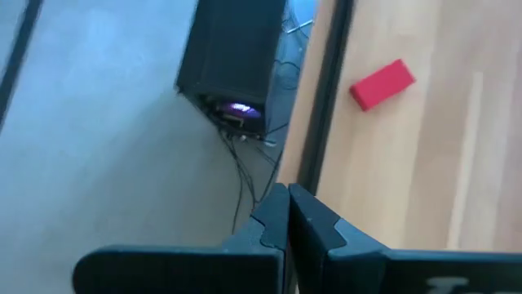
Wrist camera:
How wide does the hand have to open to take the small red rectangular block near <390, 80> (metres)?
0.028 m
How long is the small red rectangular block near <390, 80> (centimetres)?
6.1 cm
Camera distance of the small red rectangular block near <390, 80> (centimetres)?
27.4 cm
